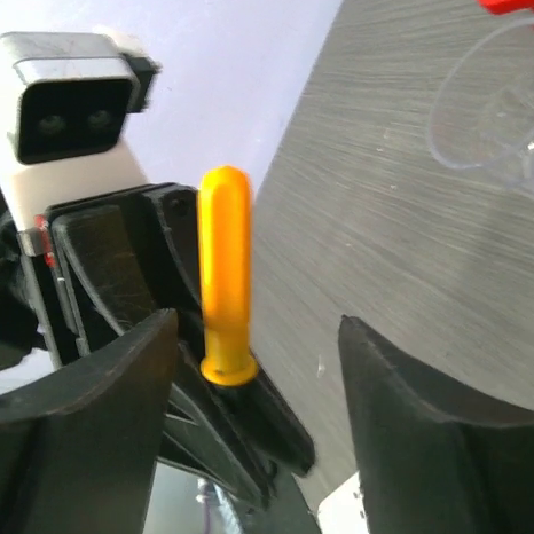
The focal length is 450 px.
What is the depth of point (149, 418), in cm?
11.3
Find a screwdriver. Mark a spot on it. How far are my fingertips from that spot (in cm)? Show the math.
Where the fingertips would meet: at (256, 320), depth ≈ 14.9 cm
Screwdriver: at (224, 195), depth ≈ 12.8 cm
Ahead = object depth − fingertip depth = 12.8 − 14.9 = -2.1 cm
Right of the fingertips ≈ -0.9 cm
Down from the fingertips ≈ -3.8 cm
Straight-line distance = √(ahead² + right² + down²) = √((-2.1)² + (-0.9)² + (-3.8)²) = 4.4 cm
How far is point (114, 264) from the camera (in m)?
0.16
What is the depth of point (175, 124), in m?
0.67
